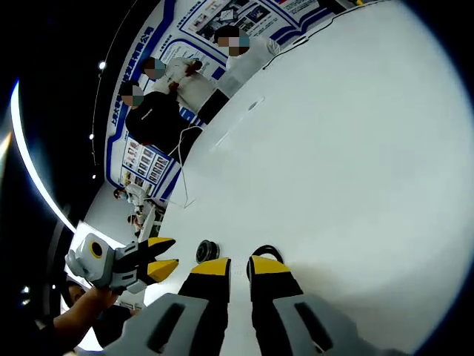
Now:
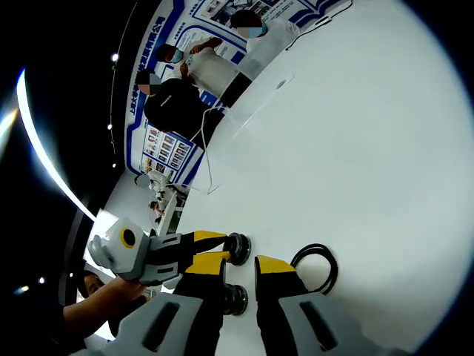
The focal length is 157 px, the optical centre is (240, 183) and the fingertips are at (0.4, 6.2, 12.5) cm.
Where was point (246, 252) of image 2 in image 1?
[215, 256]
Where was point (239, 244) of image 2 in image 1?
[209, 249]
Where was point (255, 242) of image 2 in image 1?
[223, 247]
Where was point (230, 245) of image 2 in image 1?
[202, 250]
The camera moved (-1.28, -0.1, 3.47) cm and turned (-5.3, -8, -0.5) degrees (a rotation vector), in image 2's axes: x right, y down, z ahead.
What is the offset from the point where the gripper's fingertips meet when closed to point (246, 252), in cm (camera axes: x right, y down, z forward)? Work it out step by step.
Same point in image 1: (215, 256)
Lens distortion: too large to triangulate
Depth ≈ 18.0 cm
Right of the camera ≈ 0.8 cm
Down from the camera ≈ 8.4 cm
From the fingertips = (right, down, depth) - fingertips = (0.8, 8.4, 18.0) - (0.4, 6.2, 12.5) = (0.4, 2.2, 5.5) cm
Would the fingertips close on that exact spot? no
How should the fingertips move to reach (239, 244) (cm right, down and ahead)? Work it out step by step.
Same point in image 1: (209, 249)
Lens distortion: too large to triangulate
Depth ≈ 18.1 cm
Right of the camera ≈ 0.0 cm
Down from the camera ≈ 7.4 cm
From the fingertips = (right, down, depth) - fingertips = (0.0, 7.4, 18.1) - (0.4, 6.2, 12.5) = (-0.4, 1.2, 5.6) cm
Would the fingertips close on that exact spot? no
